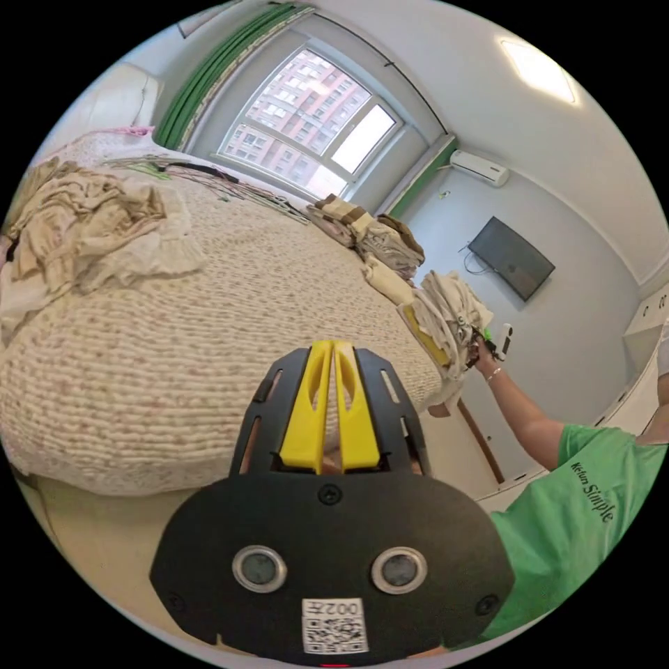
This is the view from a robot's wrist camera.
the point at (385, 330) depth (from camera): 55.5 centimeters.
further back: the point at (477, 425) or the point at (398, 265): The point at (477, 425).
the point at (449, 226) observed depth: 212.7 centimeters.
